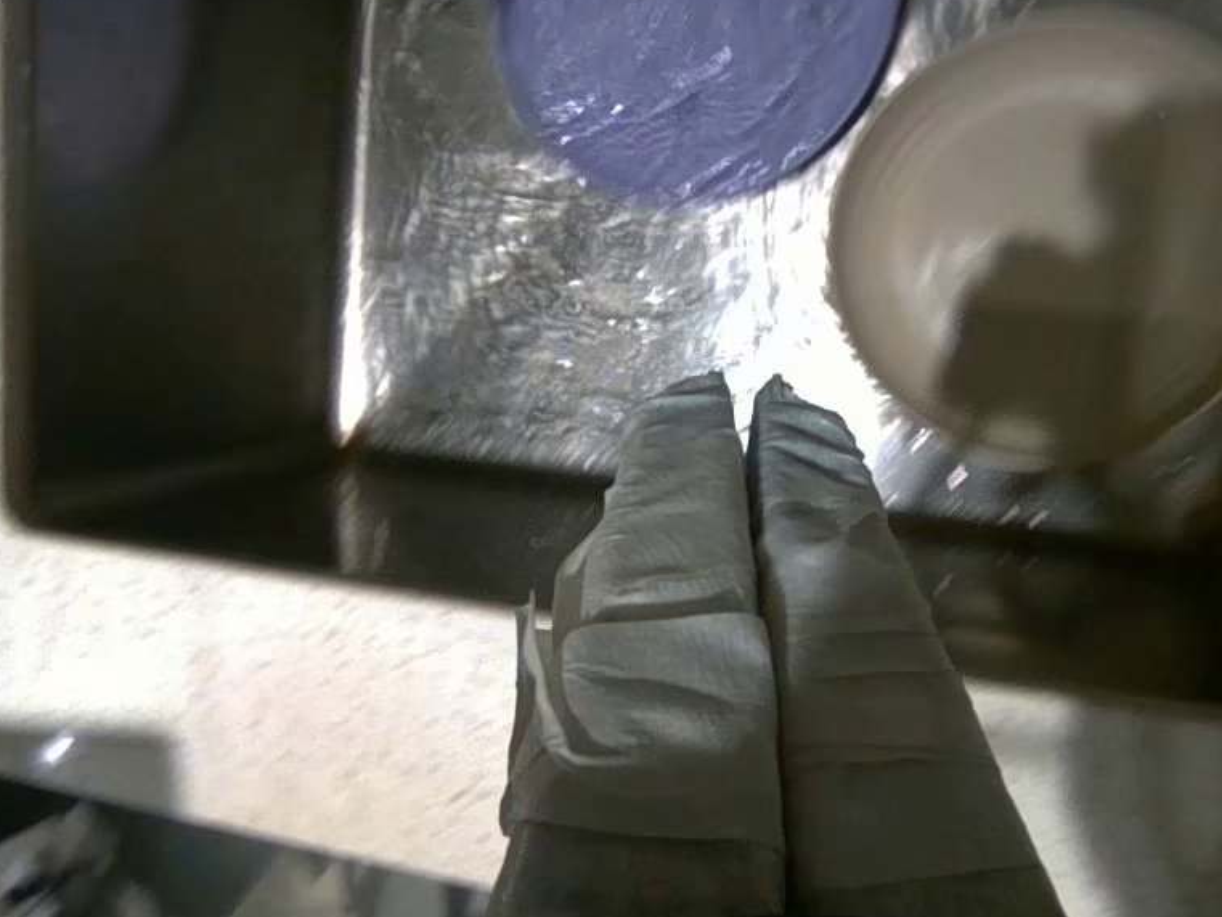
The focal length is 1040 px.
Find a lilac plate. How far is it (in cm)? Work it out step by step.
Location: (704, 44)
Edge pixels: (495, 52), (892, 52)
Apparent size = 892 - 495 = 397 px
Physical size ≈ 19.7 cm
Distance = focal length × physical size / apparent size = 1040 × 19.7 / 397 = 51.6 cm
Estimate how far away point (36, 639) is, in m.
0.39
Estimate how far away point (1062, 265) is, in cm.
47.5
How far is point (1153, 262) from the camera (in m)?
0.46
